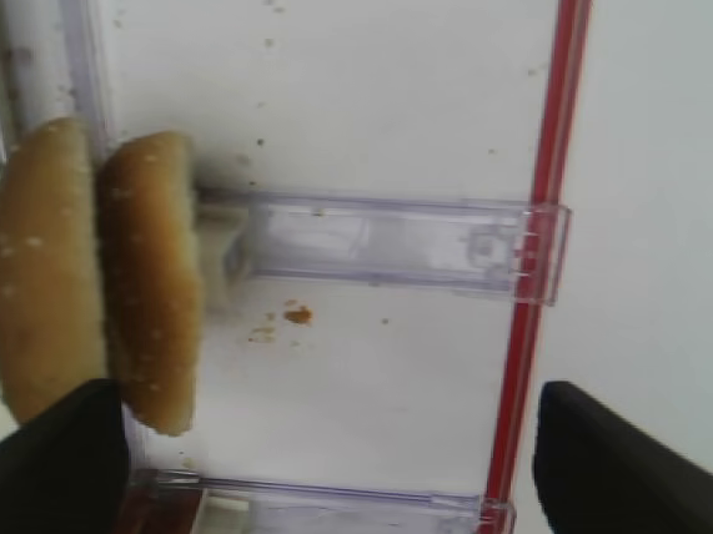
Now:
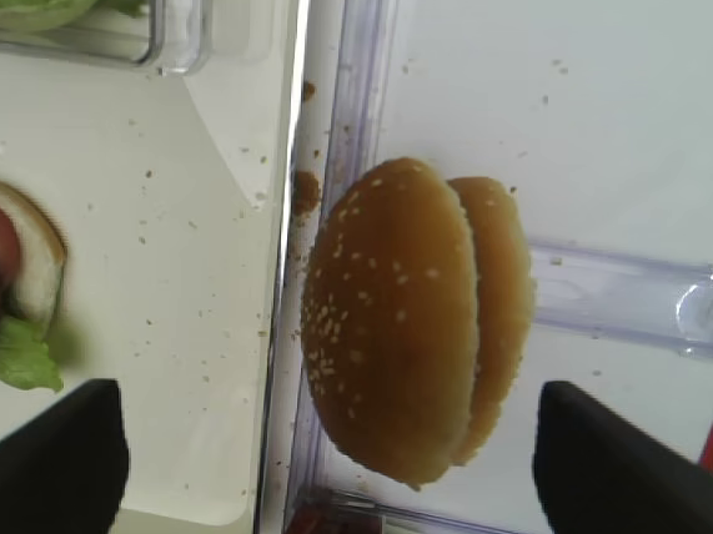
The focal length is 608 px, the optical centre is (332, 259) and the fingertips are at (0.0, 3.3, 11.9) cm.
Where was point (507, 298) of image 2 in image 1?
[169, 258]
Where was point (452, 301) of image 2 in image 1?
[62, 270]
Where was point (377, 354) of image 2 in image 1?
[2, 333]
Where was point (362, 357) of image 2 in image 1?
out of view
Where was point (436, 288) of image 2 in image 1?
[41, 258]
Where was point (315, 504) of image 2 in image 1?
[139, 487]
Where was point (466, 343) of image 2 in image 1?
[83, 313]
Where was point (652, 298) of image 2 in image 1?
[418, 240]
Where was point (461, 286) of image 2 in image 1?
[71, 253]
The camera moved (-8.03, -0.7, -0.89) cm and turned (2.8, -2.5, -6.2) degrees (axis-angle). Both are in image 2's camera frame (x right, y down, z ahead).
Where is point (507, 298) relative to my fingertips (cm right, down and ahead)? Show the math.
Same point in image 1: (169, 258)
Lens distortion: small
Without the rotation = (169, 258) rotated by (-2.8, 2.5, 6.2) degrees = (196, 272)
Parallax in x = 196 − 507 = -311 px
Pixels from centre = 196 − 332 = -136 px
Depth = (focal length × move right − pixels from centre × move ahead) / parallax = (608 × (-8.03) − (-136) × (-0.89)) / (-311) = (-4882.24 − 121.04) / (-311) = -5003.28 / (-311) = 16.1 cm
Right of the camera = (x − centre x) × depth / focal length = (507 − 332) × 16.1 / 608 = 4.6 cm
Down from the camera = (y − centre y) × depth / focal length = (298 − 259) × 16.1 / 608 = 1.0 cm
From the fingertips = (right, down, depth) − fingertips = (4.6, 1.0, 16.1) − (0.0, 3.3, 11.9) = (4.6, -2.3, 4.2) cm
Would closing now pinch that exact spot? no
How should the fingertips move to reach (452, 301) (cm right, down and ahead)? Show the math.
Same point in image 1: (62, 270)
Lens distortion: small
Without the rotation = (62, 270) rotated by (-2.8, 2.5, 6.2) degrees = (92, 272)
Parallax in x = 92 − 452 = -360 px
Pixels from centre = 92 − 332 = -240 px
Depth = (focal length × move right − pixels from centre × move ahead) / parallax = (608 × (-8.03) − (-240) × (-0.89)) / (-360) = (-4882.24 − 213.6) / (-360) = -5095.84 / (-360) = 14.2 cm
Right of the camera = (x − centre x) × depth / focal length = (452 − 332) × 14.2 / 608 = 2.8 cm
Down from the camera = (y − centre y) × depth / focal length = (301 − 259) × 14.2 / 608 = 1.0 cm
From the fingertips = (right, down, depth) − fingertips = (2.8, 1.0, 14.2) − (0.0, 3.3, 11.9) = (2.8, -2.3, 2.3) cm
Would closing now pinch that exact spot? no
